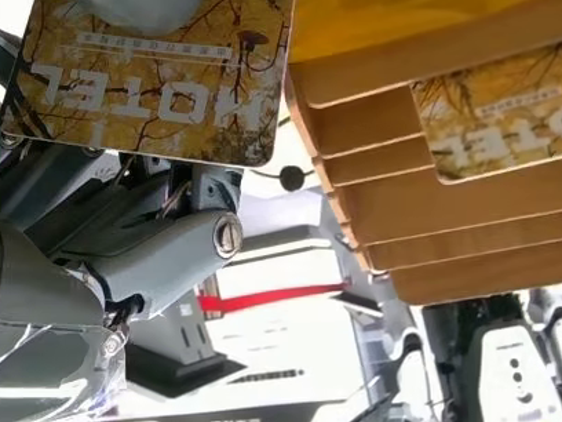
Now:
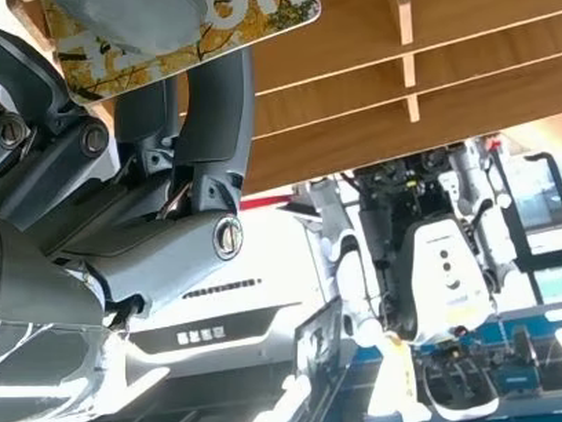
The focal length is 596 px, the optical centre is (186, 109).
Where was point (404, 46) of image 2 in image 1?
out of view
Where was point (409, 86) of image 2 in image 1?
out of view
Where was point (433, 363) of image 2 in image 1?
out of view
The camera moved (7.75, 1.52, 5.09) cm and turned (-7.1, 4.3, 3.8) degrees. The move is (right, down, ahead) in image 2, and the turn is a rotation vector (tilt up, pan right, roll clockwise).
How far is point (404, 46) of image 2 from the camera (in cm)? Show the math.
Same point in image 1: out of view, so can't triangulate
Depth ~ 20.1 cm
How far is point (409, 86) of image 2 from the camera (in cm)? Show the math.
Same point in image 1: out of view, so can't triangulate
Depth ~ 22.2 cm
